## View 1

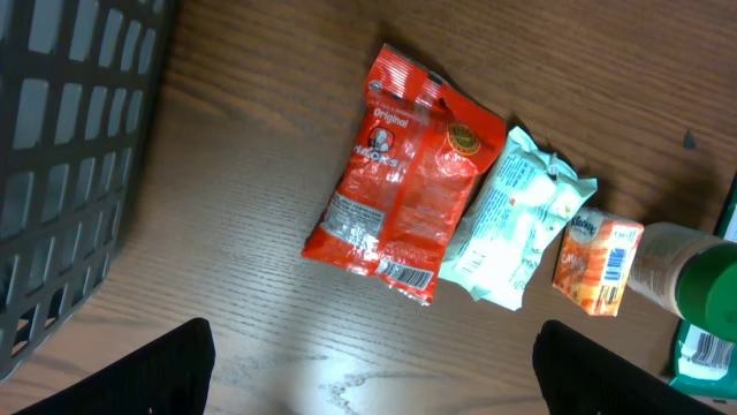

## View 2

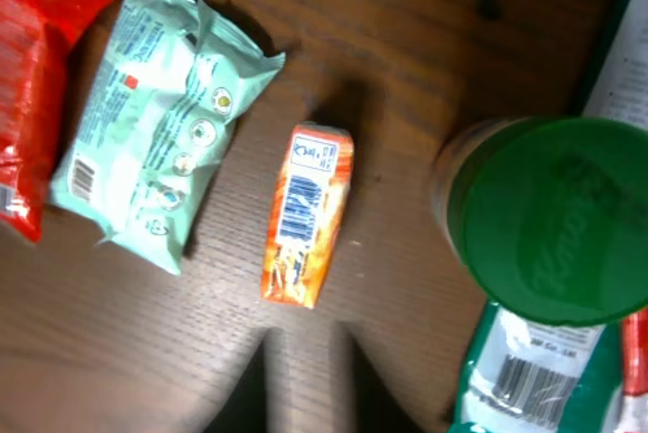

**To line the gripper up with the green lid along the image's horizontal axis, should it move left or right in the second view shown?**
Right.

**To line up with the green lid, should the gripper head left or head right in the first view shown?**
Right.

